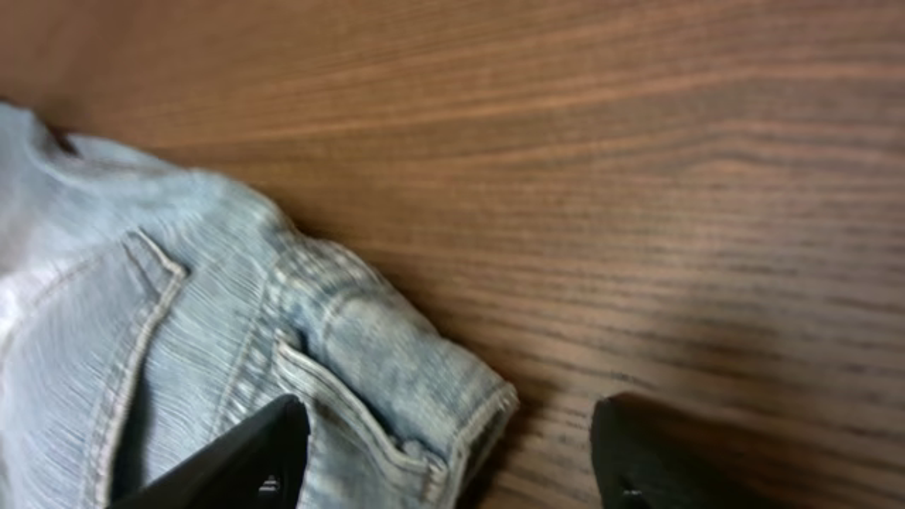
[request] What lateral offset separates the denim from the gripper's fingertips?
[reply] Left: 3.0 in
